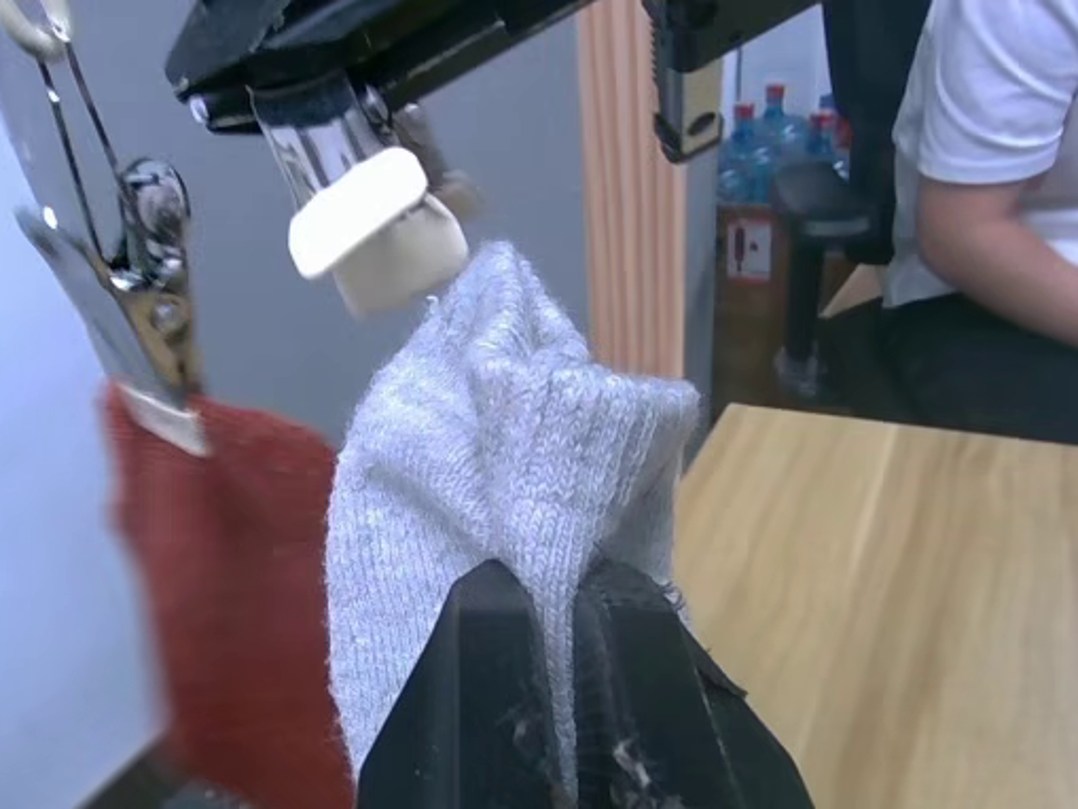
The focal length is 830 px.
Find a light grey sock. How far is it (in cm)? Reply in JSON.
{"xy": [502, 445], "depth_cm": 9.5}
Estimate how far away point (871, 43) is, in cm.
86.1
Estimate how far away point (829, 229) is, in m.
0.880
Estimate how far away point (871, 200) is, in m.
0.892
